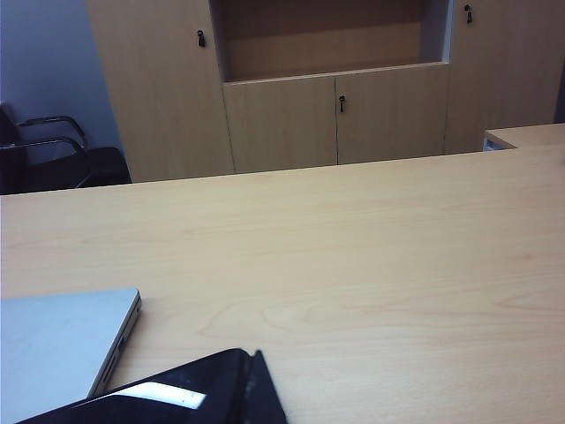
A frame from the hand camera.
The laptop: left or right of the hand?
To reach the laptop, the hand has to go left.
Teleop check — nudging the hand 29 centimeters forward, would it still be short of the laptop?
No.
